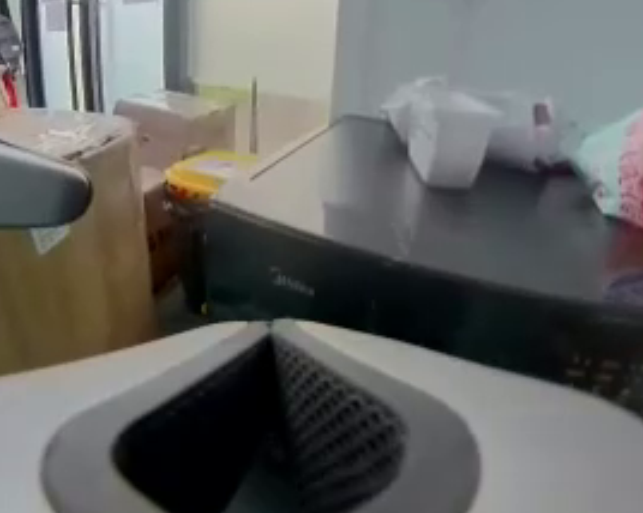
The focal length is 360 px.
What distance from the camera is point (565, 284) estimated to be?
0.872 ft

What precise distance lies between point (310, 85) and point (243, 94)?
0.310 meters

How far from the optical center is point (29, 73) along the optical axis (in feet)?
6.402

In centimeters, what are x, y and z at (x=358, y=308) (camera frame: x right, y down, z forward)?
(3.0, 4.2, 30.8)

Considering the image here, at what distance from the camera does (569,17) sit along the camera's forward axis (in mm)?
759

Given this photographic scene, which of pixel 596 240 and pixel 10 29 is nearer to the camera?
pixel 596 240

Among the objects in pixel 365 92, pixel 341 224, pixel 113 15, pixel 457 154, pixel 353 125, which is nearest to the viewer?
pixel 341 224

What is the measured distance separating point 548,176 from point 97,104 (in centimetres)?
247.6

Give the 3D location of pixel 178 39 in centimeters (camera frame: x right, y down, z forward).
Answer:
(-71.8, -107.3, 149.2)

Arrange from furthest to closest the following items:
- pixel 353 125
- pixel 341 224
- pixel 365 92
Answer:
pixel 365 92 → pixel 353 125 → pixel 341 224

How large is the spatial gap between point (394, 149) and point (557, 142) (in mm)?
233

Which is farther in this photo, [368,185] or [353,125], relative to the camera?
[353,125]

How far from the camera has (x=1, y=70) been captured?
0.579 metres

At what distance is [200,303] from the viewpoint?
132.7 cm

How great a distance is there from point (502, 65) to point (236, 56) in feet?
3.784

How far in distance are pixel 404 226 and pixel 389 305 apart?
2.87 inches

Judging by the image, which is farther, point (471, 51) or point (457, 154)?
point (471, 51)

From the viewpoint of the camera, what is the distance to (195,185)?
3.321 feet

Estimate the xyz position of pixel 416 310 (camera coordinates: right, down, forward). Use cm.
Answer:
(7.3, 4.3, 29.0)

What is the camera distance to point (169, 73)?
1.598 meters

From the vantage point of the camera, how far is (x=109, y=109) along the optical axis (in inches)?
76.80

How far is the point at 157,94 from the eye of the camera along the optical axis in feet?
4.665

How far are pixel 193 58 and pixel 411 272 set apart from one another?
1.759 m
